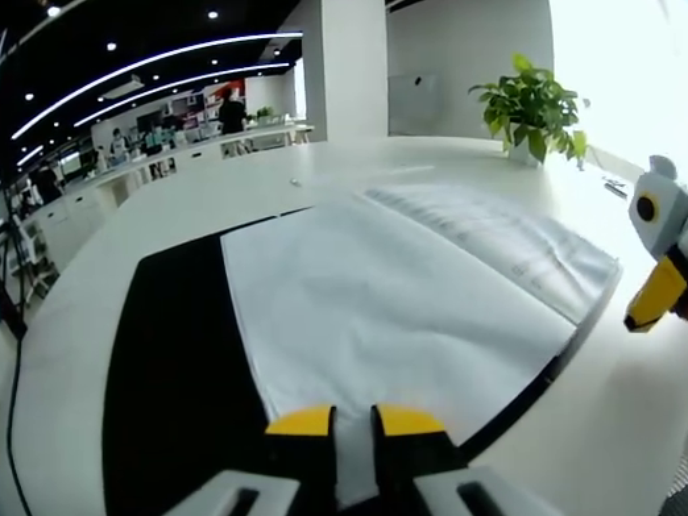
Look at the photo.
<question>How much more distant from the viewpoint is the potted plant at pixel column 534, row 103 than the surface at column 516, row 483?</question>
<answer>About 49.3 cm</answer>
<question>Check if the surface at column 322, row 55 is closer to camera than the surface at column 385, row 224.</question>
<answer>No</answer>
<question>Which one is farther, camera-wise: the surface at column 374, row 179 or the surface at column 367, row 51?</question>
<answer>The surface at column 367, row 51</answer>
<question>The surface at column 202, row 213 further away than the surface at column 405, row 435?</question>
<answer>Yes</answer>
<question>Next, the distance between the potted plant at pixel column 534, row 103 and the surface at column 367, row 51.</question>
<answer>About 251.9 cm</answer>
